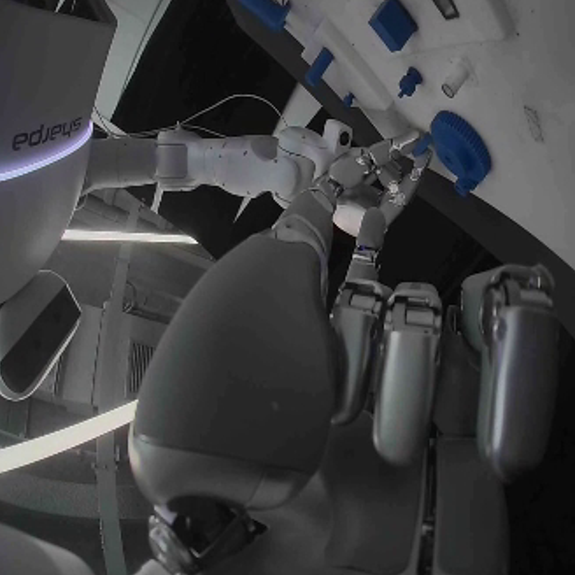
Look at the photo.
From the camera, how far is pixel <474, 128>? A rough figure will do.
13 cm
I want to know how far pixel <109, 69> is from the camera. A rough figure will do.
117 cm
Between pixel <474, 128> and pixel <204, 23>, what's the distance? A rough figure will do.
175 cm
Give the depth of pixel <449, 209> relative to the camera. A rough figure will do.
34 cm
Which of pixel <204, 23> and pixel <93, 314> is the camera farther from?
Pixel <93, 314>
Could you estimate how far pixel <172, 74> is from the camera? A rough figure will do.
128 cm
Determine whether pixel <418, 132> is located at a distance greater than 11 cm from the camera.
Yes
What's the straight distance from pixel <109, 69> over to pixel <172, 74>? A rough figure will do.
55 cm
